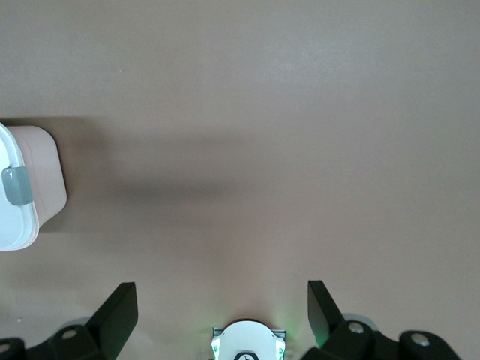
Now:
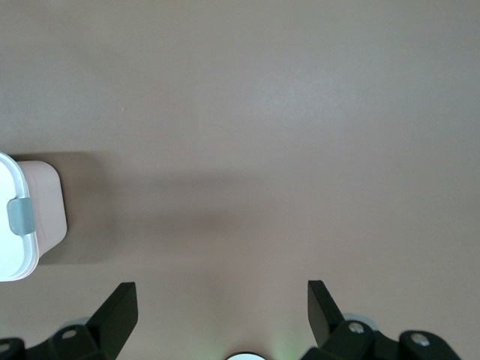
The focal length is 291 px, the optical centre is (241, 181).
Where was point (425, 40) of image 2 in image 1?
out of view
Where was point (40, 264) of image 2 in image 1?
[40, 233]
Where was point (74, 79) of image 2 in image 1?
[65, 35]
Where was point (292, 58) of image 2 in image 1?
[308, 15]
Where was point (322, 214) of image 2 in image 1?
[331, 187]
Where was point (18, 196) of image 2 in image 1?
[12, 165]
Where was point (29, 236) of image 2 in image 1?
[27, 206]
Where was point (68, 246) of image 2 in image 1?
[69, 214]
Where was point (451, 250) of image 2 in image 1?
[459, 227]
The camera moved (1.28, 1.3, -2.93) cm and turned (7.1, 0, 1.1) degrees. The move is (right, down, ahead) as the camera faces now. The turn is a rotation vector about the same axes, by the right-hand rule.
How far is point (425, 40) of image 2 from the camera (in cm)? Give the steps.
Same point in image 1: out of view, so can't triangulate
Depth ≈ 56.7 cm
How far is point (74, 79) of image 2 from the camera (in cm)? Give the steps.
Same point in image 1: (65, 35)
Lens distortion: small
With the camera's turn undone = (65, 35) rotated by (-7.1, 0, -1.1) degrees = (72, 81)
Shift in x = 72 - 74 = -2 px, too small to triangulate
Depth ≈ 61.0 cm
